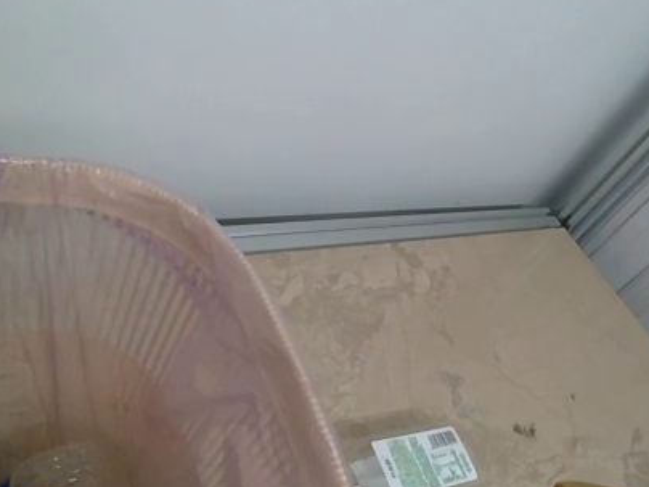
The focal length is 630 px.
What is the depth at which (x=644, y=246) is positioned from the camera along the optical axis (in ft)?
3.11

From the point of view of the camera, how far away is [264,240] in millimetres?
706

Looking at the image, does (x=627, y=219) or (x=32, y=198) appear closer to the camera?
(x=32, y=198)

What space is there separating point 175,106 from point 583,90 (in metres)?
0.57

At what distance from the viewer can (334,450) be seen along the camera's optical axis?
0.685 ft

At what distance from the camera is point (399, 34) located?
0.67 m

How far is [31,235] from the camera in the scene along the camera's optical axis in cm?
25.9

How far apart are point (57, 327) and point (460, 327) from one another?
522 millimetres

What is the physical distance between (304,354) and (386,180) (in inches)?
12.66

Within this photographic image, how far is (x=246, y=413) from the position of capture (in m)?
0.23

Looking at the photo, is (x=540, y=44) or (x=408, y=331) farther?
(x=540, y=44)

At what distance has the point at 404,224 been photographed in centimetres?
83.4

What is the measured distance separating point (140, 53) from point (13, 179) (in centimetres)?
35.1

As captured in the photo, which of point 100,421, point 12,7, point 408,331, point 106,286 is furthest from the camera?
point 408,331

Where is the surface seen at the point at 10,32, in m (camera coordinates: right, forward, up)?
(-0.250, 0.497, 0.167)

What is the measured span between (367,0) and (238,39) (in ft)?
0.43

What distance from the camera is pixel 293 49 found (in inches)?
24.68

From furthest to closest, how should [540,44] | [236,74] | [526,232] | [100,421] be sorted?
[526,232] → [540,44] → [236,74] → [100,421]

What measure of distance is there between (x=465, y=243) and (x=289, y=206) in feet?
0.79

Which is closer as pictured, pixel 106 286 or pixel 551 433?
pixel 106 286

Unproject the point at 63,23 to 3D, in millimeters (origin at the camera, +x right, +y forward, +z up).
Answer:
(-212, 509, 178)

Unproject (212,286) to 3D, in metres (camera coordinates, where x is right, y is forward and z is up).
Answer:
(-0.045, 0.249, -0.018)

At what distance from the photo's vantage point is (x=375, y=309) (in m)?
0.70
